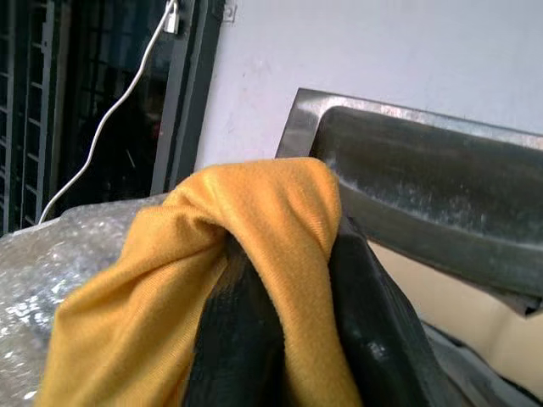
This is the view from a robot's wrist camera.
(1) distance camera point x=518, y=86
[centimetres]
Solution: 50.1
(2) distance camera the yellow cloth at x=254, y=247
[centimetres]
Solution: 6.4
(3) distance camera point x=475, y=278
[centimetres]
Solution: 37.2
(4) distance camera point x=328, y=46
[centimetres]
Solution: 65.1
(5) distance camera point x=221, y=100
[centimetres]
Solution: 79.4
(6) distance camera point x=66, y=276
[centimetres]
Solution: 20.0
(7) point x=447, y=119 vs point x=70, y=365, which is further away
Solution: point x=447, y=119
